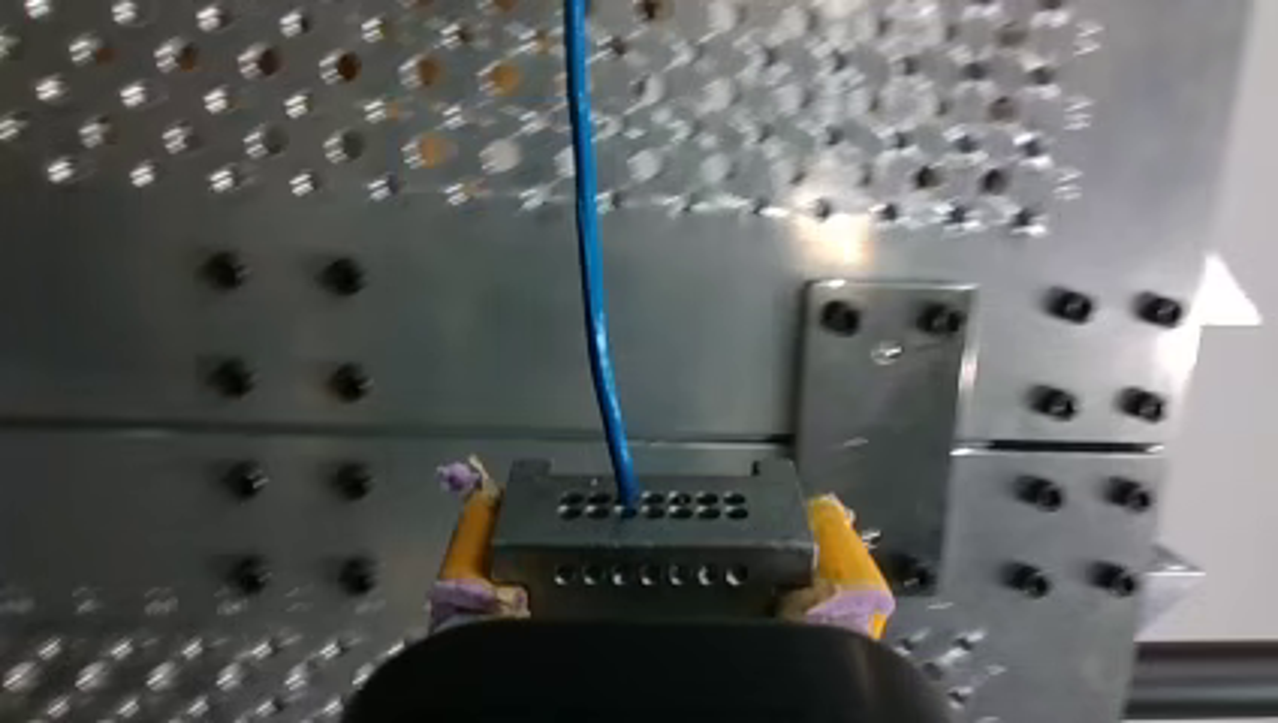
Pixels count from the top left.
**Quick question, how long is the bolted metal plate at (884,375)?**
3.3 inches.

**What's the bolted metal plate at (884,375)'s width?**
1.9 inches.

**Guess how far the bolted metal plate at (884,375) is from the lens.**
10.5 inches.

